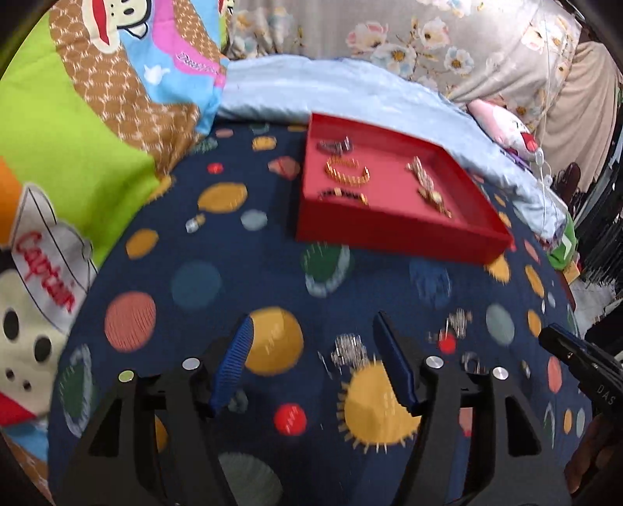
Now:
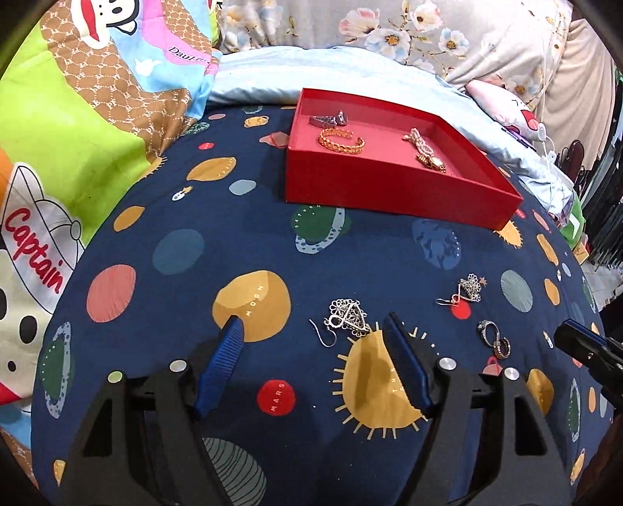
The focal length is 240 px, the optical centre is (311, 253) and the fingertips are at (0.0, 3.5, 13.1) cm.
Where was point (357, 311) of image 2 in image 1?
[358, 344]
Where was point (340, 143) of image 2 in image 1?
[346, 174]
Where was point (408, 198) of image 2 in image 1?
[408, 241]
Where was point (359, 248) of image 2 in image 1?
[361, 287]
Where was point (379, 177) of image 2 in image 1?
[384, 224]
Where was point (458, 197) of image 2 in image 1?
[453, 241]
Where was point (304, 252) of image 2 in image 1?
[313, 292]
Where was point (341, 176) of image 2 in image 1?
[348, 220]
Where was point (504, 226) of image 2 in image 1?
[494, 261]
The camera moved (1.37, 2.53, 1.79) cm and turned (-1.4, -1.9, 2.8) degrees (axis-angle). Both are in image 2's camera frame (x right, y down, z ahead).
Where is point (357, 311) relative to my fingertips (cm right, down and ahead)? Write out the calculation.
Same point in image 1: (358, 344)
Lens distortion: too large to triangulate
Estimated depth ~ 14.0 cm
Right of the camera = (x - centre x) * depth / focal length = (357 - 311) * 14.0 / 240 = 2.7 cm
Down from the camera = (y - centre y) * depth / focal length = (311 - 253) * 14.0 / 240 = 3.4 cm
Offset = (right, down, depth) - fingertips = (2.7, 3.4, 14.0) - (0.0, 3.5, 13.1) = (2.7, -0.1, 0.9) cm
Between the fingers? maybe
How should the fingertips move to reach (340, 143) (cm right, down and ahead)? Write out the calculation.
Same point in image 1: (346, 174)
Lens distortion: too large to triangulate
Estimated depth ~ 28.1 cm
Right of the camera ~ 3.7 cm
Down from the camera ~ -13.9 cm
Offset = (right, down, depth) - fingertips = (3.7, -13.9, 28.1) - (0.0, 3.5, 13.1) = (3.7, -17.4, 15.0) cm
Between the fingers? no
